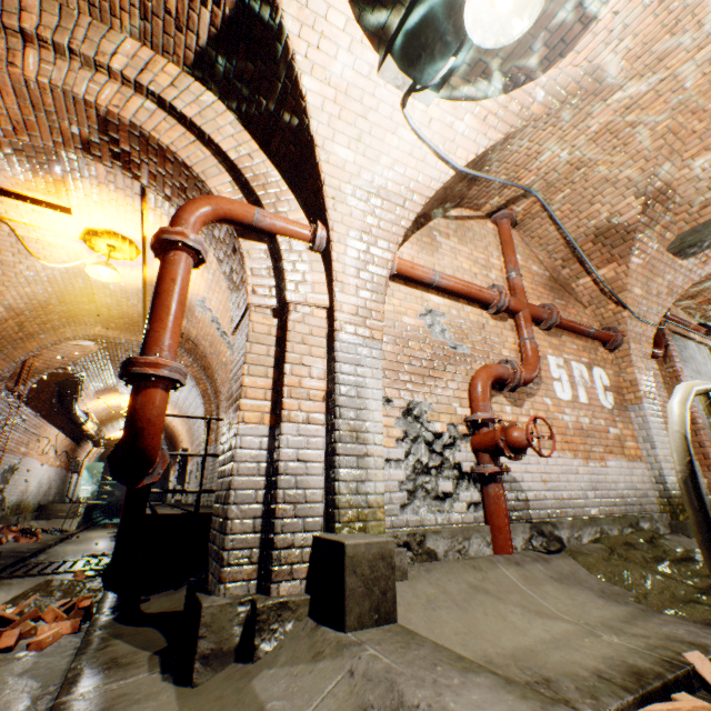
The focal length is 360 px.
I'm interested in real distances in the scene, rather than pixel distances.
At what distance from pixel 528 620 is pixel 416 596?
0.75 meters

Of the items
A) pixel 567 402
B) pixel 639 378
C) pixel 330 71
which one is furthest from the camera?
pixel 639 378

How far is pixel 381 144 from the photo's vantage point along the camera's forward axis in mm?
3283

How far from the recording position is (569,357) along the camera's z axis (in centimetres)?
506

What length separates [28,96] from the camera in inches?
112

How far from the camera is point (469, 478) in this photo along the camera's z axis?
11.4 feet

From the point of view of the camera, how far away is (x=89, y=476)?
20234mm

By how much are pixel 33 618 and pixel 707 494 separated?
9.09m

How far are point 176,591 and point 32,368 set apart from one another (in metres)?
7.72

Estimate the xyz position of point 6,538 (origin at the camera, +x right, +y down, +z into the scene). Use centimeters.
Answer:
(-786, 411, 800)

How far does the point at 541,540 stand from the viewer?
3.52 meters

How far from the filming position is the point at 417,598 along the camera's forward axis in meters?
2.37

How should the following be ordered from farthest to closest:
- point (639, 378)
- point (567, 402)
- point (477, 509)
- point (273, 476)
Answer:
point (639, 378) > point (567, 402) > point (477, 509) > point (273, 476)

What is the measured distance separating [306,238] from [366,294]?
750mm

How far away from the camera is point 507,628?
2.23 meters

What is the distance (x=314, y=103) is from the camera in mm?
2967

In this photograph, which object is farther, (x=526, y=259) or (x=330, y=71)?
(x=526, y=259)

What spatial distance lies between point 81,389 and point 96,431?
536 cm

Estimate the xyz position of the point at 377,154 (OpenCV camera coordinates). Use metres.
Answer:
(0.20, -1.86, 3.29)

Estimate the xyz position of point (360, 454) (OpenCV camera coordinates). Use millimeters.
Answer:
(39, 776, 2773)

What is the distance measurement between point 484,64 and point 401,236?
1593 millimetres

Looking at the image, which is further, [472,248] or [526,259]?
[526,259]

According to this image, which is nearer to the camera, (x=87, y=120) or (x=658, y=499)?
(x=87, y=120)
